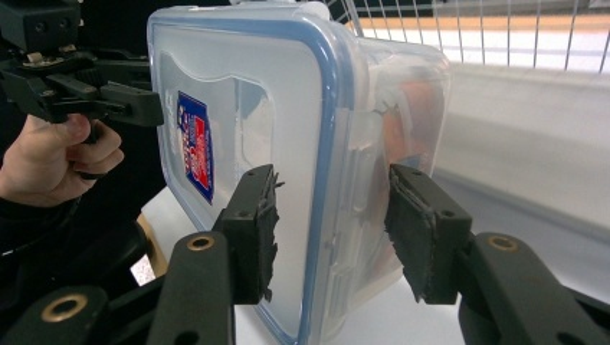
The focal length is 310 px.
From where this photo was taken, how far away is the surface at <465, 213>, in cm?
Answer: Estimated at 7.3 centimetres.
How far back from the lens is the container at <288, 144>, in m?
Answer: I'd estimate 0.110 metres.
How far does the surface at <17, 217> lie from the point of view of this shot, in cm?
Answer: Roughly 29.7 centimetres.
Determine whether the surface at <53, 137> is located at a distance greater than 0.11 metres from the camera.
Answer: Yes
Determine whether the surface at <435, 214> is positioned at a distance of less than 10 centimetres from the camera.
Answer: Yes
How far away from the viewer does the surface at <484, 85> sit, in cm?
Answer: The camera is 33.2 centimetres from the surface at <484, 85>.
